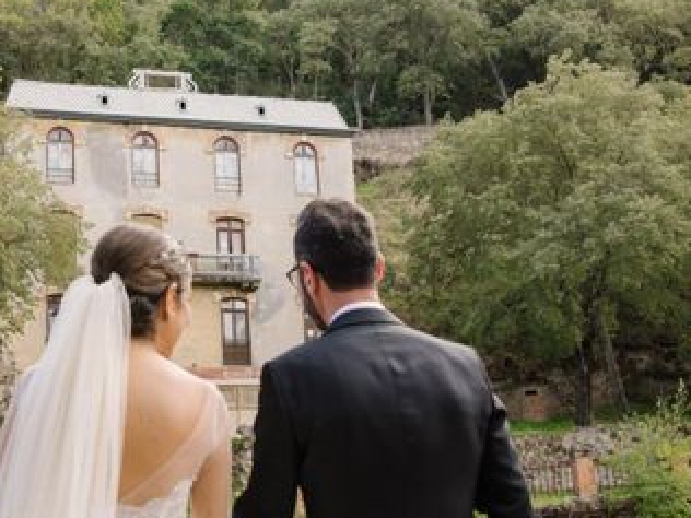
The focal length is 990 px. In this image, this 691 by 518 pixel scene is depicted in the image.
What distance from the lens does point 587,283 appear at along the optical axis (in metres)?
29.3

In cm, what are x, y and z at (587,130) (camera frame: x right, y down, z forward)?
(702, -382, 2993)

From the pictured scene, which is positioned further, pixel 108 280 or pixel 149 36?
pixel 149 36

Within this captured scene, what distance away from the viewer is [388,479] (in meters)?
2.83

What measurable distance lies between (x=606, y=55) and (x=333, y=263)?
4319cm

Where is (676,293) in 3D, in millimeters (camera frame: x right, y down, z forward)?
(9897, 1020, 31293)

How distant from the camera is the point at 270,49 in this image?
51391mm

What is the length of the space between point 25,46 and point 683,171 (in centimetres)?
2932

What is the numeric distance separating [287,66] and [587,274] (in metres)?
27.4

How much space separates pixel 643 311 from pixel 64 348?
29.2m

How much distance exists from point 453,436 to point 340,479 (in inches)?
13.8

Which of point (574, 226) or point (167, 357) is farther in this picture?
point (574, 226)

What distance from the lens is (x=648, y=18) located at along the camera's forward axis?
45.1 m

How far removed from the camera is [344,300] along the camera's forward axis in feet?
10.2

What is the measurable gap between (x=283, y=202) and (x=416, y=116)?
787 inches

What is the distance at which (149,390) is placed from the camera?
126 inches

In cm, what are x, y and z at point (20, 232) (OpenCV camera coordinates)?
(-823, -66, 2429)

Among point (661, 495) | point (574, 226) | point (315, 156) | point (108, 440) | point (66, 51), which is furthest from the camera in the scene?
point (66, 51)

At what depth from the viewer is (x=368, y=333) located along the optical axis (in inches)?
117

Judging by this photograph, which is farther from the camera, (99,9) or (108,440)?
(99,9)

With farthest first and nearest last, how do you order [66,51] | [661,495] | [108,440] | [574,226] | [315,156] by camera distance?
[66,51] → [315,156] → [574,226] → [661,495] → [108,440]

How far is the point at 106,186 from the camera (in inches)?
1220

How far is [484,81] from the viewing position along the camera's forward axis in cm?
5103
